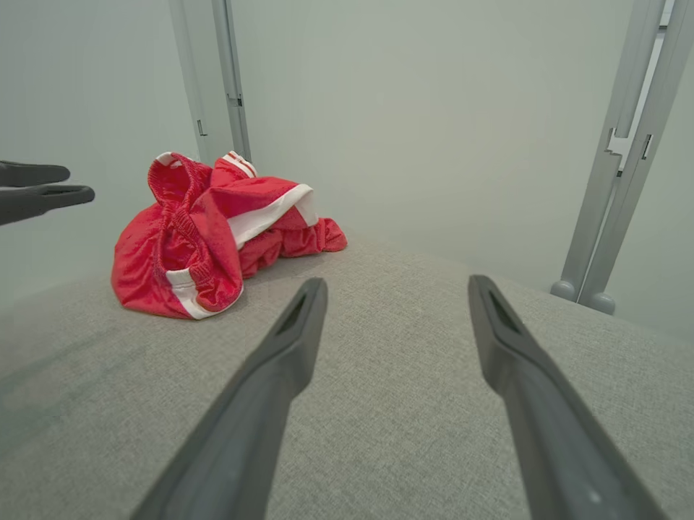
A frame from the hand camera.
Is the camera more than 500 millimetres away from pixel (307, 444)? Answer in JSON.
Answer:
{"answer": false}
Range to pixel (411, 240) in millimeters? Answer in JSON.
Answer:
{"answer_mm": 821}
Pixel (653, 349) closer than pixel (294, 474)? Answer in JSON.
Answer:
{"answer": false}
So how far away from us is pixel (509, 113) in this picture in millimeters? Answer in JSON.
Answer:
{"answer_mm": 581}
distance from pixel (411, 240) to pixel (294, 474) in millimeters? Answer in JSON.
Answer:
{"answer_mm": 674}
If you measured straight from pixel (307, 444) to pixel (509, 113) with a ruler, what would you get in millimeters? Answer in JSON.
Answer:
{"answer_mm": 599}
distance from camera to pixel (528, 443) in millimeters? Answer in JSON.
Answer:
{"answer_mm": 63}
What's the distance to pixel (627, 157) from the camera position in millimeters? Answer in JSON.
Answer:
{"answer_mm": 483}
